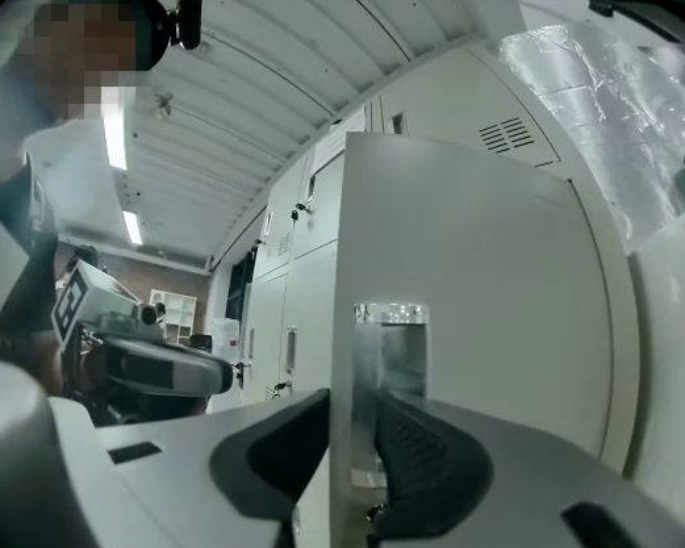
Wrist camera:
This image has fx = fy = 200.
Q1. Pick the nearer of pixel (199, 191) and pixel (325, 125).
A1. pixel (325, 125)

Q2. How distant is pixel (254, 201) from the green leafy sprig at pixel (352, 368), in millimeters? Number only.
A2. Green leafy sprig not visible

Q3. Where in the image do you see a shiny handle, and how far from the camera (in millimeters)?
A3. (391, 351), 106 millimeters

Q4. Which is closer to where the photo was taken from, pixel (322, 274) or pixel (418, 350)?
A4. pixel (418, 350)

